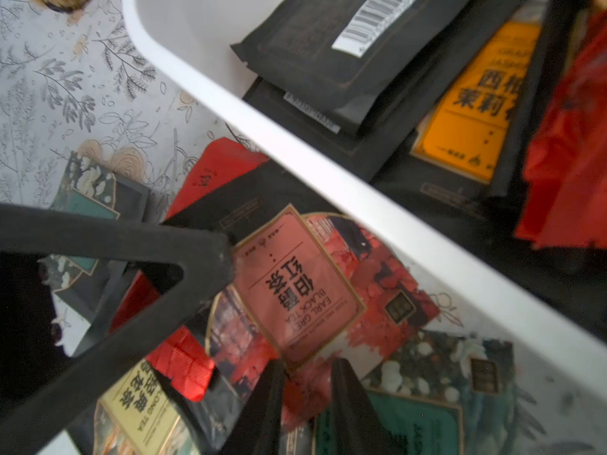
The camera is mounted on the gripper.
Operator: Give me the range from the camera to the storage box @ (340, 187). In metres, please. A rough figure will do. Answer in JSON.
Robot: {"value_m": 0.05}
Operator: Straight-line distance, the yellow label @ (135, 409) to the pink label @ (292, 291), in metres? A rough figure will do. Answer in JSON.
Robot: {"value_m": 0.09}
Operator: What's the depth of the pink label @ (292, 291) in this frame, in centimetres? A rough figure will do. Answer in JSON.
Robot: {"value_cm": 10}
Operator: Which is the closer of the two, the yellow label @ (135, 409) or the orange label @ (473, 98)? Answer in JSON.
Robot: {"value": "orange label"}
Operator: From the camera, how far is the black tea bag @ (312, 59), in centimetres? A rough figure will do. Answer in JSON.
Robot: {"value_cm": 10}
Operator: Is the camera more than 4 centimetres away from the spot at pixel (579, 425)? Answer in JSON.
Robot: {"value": true}
